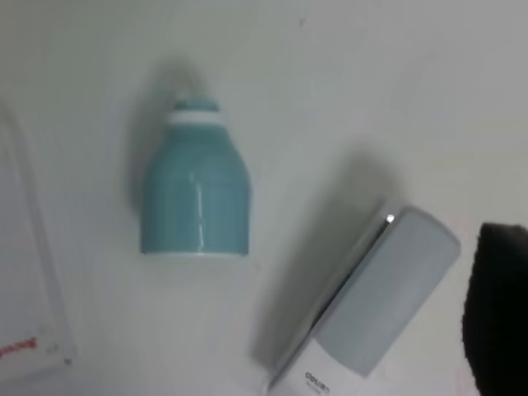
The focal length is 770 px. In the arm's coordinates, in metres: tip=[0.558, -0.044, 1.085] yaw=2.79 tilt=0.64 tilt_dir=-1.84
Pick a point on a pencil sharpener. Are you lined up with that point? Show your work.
Pencil sharpener: at (197, 192)
Where the gripper would land if lowered vertically: (225, 287)
Error right in the image ~ -0.013 m
Error up in the image ~ 0.046 m
Image right, in the arm's axes = (cos(yaw), sin(yaw)) = (cos(2.79), sin(2.79)) = (-0.939, 0.344)
Image up, in the arm's axes = (-sin(yaw), cos(yaw)) = (-0.344, -0.939)
Move = error right * image right + error up * image up = -0.013 * (-0.939, 0.344) + 0.046 * (-0.344, -0.939) = (-0.004, -0.048) m
Target = tip + move = (0.558, -0.044) + (-0.004, -0.048) = (0.554, -0.092) m
Distance to move = sqrt((-0.004)**2 + (-0.048)**2) = 0.048 m
Lined up (within 0.02 m)? 0.048 >= 0.02, so no
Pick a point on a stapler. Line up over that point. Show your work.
Stapler: at (373, 307)
Where the gripper would land if lowered vertically: (225, 287)
Error right in the image ~ 0.076 m
Error up in the image ~ -0.009 m
Image right, in the arm's axes = (cos(yaw), sin(yaw)) = (cos(2.79), sin(2.79)) = (-0.939, 0.344)
Image up, in the arm's axes = (-sin(yaw), cos(yaw)) = (-0.344, -0.939)
Move = error right * image right + error up * image up = 0.076 * (-0.939, 0.344) + (-0.009) * (-0.344, -0.939) = (-0.068, 0.035) m
Target = tip + move = (0.558, -0.044) + (-0.068, 0.035) = (0.490, -0.009) m
Distance to move = sqrt((-0.068)**2 + 0.035**2) = 0.076 m
Lined up before moving (within 0.02 m)? 0.076 >= 0.02, so no
